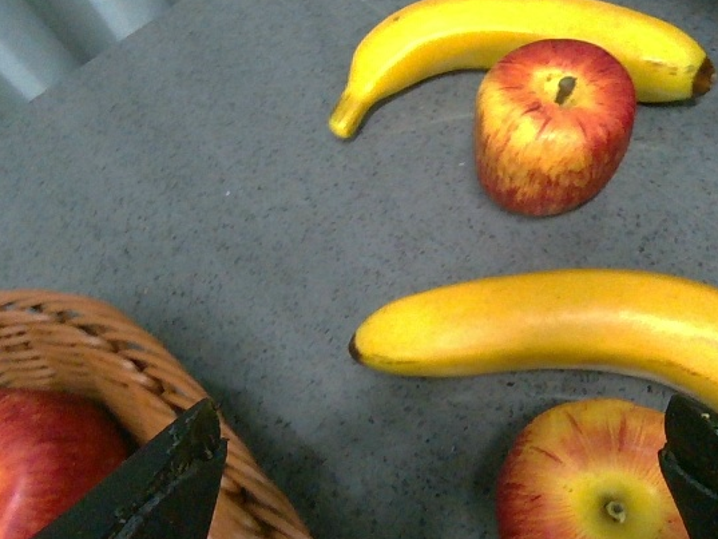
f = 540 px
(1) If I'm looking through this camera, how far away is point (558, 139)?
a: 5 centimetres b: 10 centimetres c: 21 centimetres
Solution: c
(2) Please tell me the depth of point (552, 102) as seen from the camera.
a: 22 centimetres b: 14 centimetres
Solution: a
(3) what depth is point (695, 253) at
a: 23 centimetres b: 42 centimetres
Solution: a
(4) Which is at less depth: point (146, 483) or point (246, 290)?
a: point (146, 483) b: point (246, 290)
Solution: a
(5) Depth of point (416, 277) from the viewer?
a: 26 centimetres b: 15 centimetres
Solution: a
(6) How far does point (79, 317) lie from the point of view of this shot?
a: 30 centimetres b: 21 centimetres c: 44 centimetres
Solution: b
